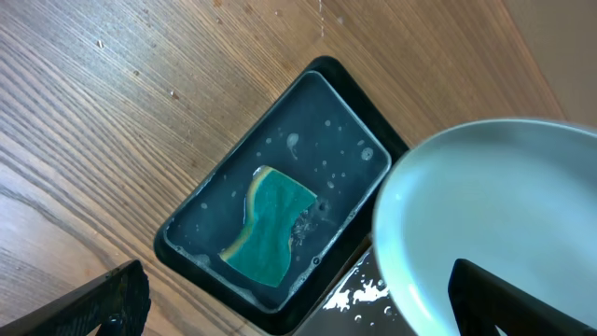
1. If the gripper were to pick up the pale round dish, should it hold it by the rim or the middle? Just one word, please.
Rim
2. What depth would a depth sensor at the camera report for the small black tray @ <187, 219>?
Roughly 31.7 centimeters from the viewpoint.
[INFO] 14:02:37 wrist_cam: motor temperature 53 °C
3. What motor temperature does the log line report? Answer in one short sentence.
The log reports a motor temperature of 53 °C.
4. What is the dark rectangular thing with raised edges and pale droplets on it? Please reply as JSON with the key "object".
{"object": "tray"}
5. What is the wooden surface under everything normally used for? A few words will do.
Putting things on
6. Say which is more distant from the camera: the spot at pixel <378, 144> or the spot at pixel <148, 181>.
The spot at pixel <378, 144> is further.
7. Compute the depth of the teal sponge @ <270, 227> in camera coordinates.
About 35.1 centimeters from the camera.
